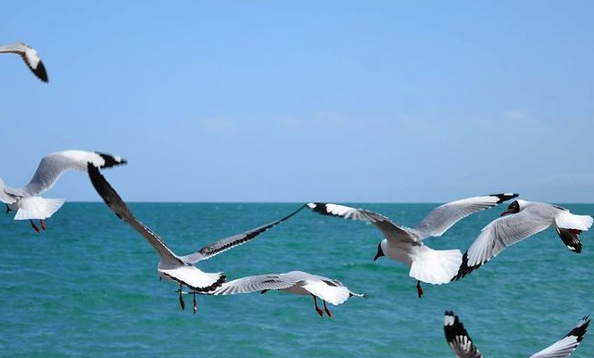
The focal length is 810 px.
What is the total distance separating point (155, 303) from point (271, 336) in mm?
5048

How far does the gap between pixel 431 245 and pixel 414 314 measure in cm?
2413

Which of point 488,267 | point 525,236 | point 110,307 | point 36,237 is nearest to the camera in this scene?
point 525,236

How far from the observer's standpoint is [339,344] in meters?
15.6

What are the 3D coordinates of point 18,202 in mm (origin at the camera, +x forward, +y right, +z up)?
(7194, -2443, -208)

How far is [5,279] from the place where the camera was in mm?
24983

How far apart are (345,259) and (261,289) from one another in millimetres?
24523

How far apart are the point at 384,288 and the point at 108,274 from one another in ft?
29.4

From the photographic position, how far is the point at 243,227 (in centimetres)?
6074

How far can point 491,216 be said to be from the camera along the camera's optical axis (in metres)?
77.4

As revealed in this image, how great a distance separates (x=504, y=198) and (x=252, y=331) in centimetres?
985

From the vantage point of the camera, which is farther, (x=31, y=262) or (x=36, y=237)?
(x=36, y=237)

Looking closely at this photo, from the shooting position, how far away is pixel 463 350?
6.07 meters

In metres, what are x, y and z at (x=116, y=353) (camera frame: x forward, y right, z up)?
(15.28, -3.37, -3.26)

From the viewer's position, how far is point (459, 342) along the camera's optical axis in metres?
6.01

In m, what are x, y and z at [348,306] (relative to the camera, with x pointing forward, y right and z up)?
(19.52, 1.25, -3.06)

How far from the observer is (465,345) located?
603 cm

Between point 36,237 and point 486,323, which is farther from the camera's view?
point 36,237

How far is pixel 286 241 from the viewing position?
138 feet

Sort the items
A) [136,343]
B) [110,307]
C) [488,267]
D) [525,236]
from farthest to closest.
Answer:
[488,267] > [110,307] > [136,343] > [525,236]

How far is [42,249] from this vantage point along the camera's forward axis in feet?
121

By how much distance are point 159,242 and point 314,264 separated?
75.6 feet

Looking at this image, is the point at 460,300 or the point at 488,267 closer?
the point at 460,300
